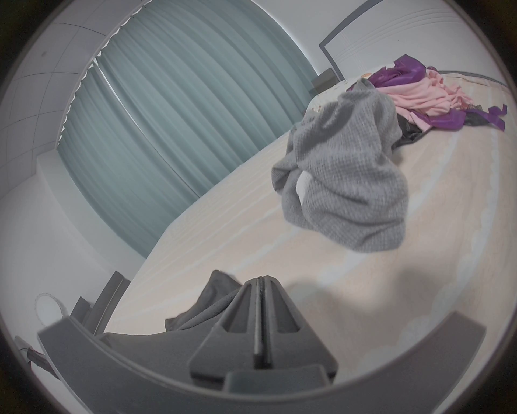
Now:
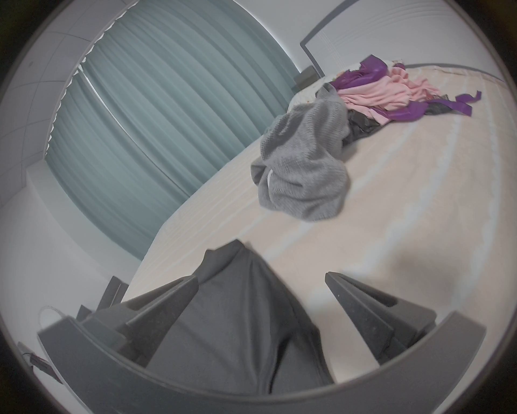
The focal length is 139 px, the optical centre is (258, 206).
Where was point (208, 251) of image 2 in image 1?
[215, 271]
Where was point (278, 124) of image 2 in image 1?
[322, 113]
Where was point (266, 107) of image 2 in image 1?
[282, 110]
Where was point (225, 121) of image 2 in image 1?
[240, 122]
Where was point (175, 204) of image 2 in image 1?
[185, 203]
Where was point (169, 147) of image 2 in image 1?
[181, 146]
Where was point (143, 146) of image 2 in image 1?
[156, 144]
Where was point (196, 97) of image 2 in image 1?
[211, 96]
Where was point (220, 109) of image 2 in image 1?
[235, 110]
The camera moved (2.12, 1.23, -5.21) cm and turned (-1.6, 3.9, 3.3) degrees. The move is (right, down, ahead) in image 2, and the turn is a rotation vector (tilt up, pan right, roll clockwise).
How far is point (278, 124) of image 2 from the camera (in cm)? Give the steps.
Match in image 1: (322, 113)
Lens distortion: too large to triangulate
Depth by eye ~ 16.1 cm
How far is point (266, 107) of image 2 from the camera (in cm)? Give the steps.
Match in image 1: (282, 110)
Lens distortion: too large to triangulate
Depth by eye ~ 116.9 cm
